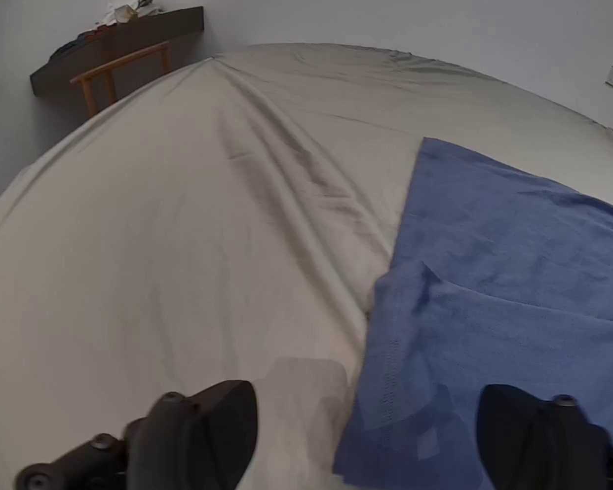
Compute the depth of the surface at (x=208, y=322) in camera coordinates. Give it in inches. 7 inches
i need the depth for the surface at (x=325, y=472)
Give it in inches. 5 inches
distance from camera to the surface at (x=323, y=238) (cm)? 23 centimetres
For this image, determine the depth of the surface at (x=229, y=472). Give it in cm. 7 centimetres
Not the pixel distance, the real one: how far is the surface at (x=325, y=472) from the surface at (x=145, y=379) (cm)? 13 centimetres
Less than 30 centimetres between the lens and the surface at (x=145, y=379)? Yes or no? Yes
